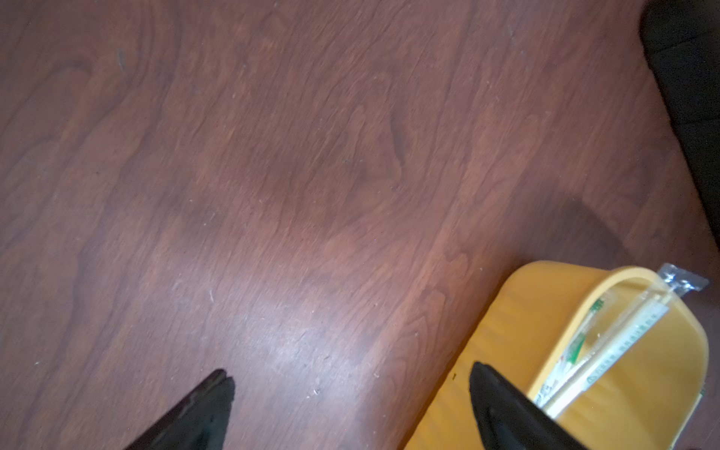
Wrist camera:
The approach depth from the fingertips to the yellow tray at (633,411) is about 0.06 m.
In the gripper frame, the vertical correction needed to align with the yellow tray is 0.13 m down.
Aligning the TCP with the yellow tray requires a shift to the right.
